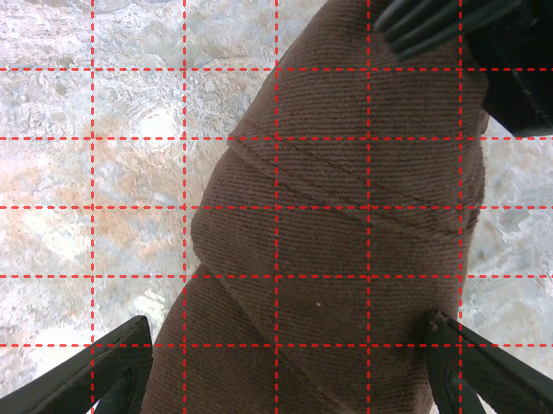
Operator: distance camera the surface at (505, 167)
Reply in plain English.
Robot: The surface at (505, 167) has a depth from the camera of 19.3 centimeters.
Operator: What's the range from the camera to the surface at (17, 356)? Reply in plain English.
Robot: The distance between the lens and the surface at (17, 356) is 15.4 centimeters.
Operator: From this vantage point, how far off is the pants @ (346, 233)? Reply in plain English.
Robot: The image puts the pants @ (346, 233) at a depth of 9.2 centimeters.
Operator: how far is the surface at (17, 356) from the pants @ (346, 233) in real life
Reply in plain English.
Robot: The surface at (17, 356) lies at a distance from the pants @ (346, 233) of about 16.4 centimeters.
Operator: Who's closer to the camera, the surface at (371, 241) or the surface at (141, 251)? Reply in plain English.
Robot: In the comparison between the surface at (371, 241) and the surface at (141, 251), the closer to the camera is the surface at (371, 241).
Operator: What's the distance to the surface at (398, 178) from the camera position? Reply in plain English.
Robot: In camera coordinates, the surface at (398, 178) has a depth of 9.0 centimeters.
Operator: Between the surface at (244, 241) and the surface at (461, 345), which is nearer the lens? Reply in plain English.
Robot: Looking at the surface at (461, 345) and the surface at (244, 241), what sits nearer the lens is the surface at (461, 345).
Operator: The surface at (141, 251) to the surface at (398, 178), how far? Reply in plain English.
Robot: The 3D distance between the surface at (141, 251) and the surface at (398, 178) comes to 12.6 centimeters.
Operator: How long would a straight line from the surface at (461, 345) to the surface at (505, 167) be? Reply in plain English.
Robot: As the crow flies, the surface at (461, 345) to the surface at (505, 167) is 15.8 centimeters.
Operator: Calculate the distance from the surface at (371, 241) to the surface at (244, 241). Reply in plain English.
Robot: Going straight from the surface at (371, 241) to the surface at (244, 241) covers 3.7 centimeters.
